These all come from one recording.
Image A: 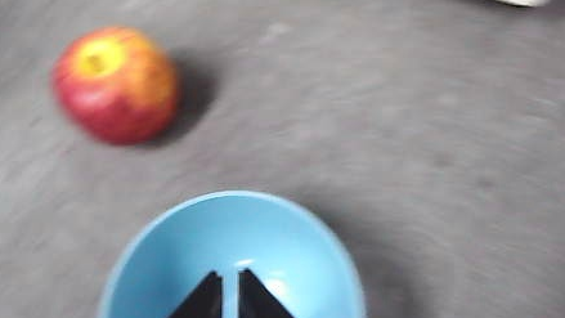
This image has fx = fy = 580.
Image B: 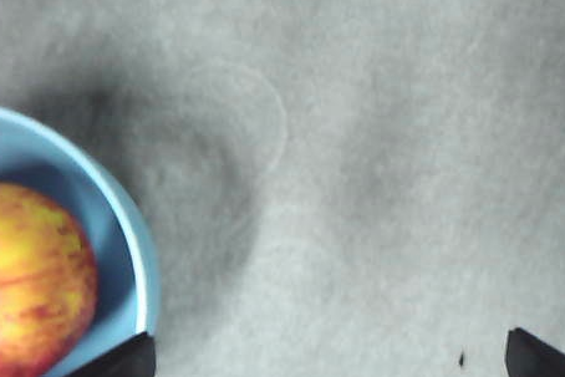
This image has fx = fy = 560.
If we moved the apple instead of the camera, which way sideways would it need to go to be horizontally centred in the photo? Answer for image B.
Right.
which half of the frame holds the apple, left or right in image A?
Left.
